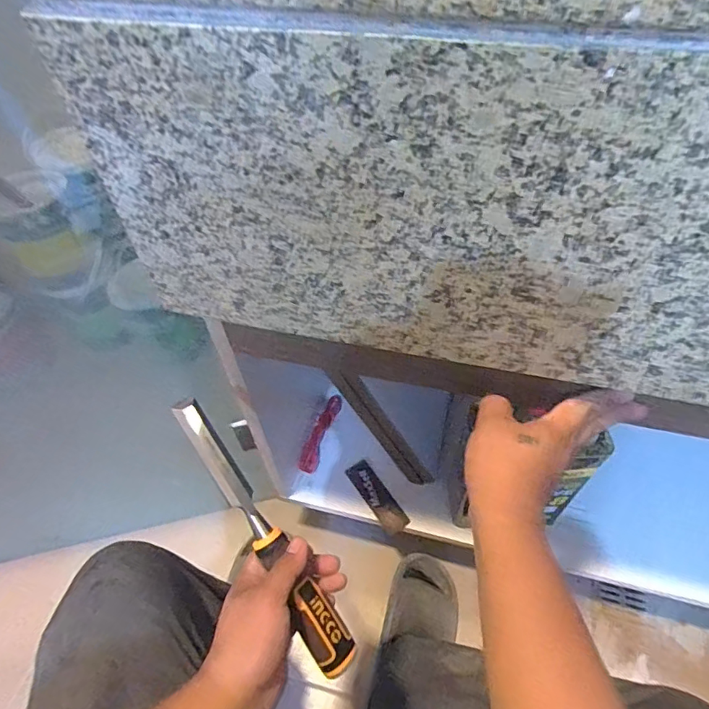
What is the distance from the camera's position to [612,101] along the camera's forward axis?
0.725ft

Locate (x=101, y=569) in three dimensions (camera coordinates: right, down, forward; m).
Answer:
(-0.230, 0.195, 0.447)

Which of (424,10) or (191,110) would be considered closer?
(424,10)

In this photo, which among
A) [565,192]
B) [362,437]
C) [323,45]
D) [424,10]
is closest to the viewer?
[424,10]

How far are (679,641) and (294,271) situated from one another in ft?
3.09

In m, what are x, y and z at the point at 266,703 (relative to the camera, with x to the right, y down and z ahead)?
(-0.065, 0.261, 0.368)

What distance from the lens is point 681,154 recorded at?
23.1cm

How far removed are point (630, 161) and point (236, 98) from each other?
206 mm

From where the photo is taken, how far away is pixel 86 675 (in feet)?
1.27

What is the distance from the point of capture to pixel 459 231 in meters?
0.30

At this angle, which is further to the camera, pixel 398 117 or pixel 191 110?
pixel 191 110

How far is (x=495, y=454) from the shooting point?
36.4 centimetres

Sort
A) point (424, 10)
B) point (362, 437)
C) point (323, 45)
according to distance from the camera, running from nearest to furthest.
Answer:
point (424, 10) < point (323, 45) < point (362, 437)

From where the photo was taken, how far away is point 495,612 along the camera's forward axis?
32.0 cm

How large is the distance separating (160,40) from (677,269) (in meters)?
0.31

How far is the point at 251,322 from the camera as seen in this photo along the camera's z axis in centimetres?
42.7

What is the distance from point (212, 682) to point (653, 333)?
15.12 inches

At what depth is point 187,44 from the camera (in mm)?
251

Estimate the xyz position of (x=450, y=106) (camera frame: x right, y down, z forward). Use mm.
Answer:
(47, -122, 241)

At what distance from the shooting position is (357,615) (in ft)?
2.88

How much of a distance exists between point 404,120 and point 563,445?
260 millimetres

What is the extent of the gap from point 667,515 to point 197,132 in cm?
89.2
